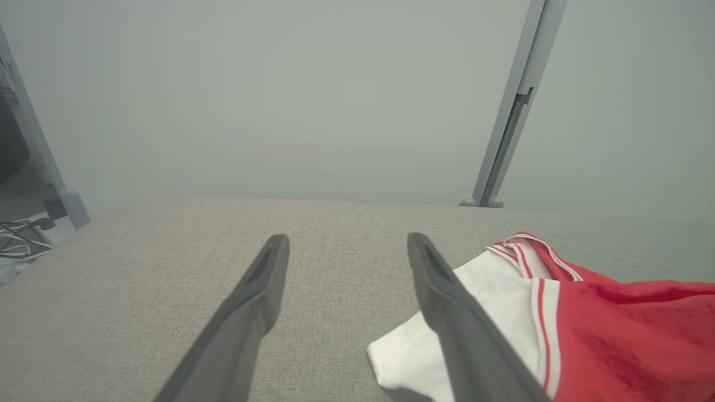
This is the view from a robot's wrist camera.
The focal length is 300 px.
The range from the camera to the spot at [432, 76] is 610 millimetres.
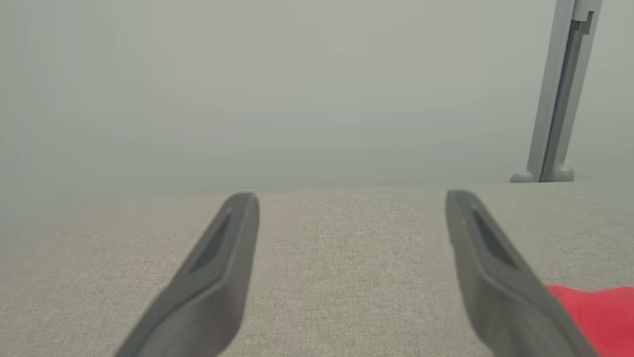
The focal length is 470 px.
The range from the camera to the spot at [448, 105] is 727 millimetres.
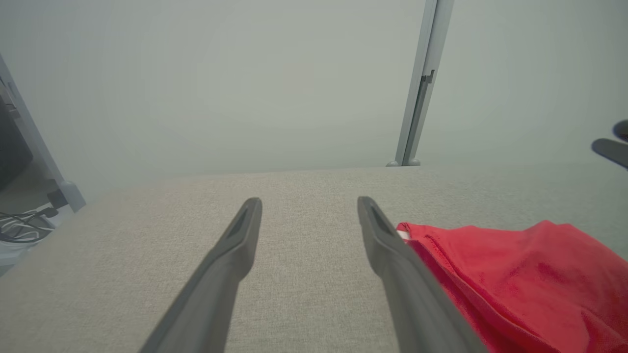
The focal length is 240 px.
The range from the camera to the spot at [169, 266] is 235 millimetres.
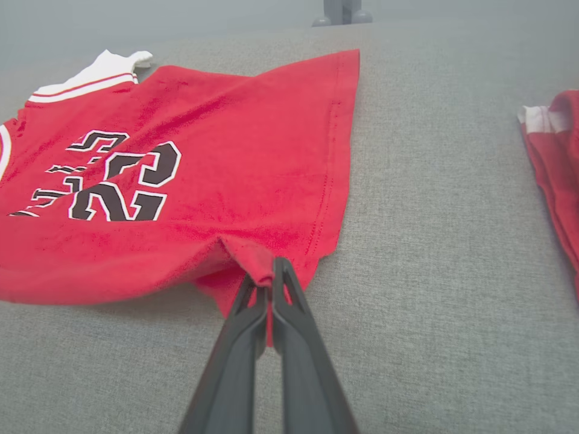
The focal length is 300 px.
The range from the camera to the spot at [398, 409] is 154 millimetres.
